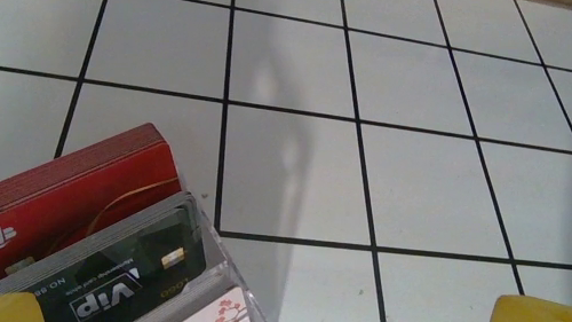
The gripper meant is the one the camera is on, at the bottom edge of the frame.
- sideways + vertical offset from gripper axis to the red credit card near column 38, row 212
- 9.0 cm left and 2.9 cm down
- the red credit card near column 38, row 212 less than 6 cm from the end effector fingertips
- No
